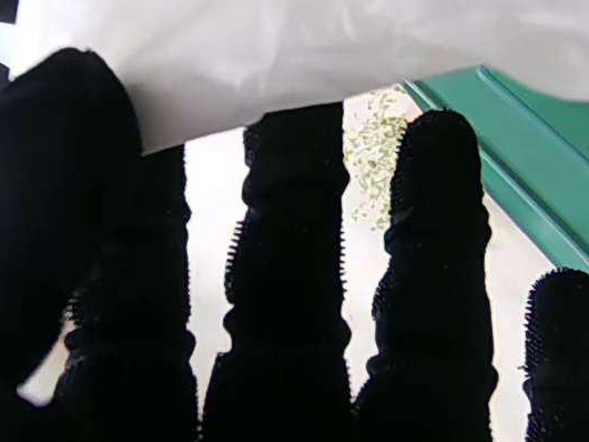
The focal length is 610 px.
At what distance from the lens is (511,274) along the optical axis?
63.5 cm

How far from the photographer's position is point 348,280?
2.417 ft

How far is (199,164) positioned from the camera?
3.062 feet

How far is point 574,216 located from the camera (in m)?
0.231
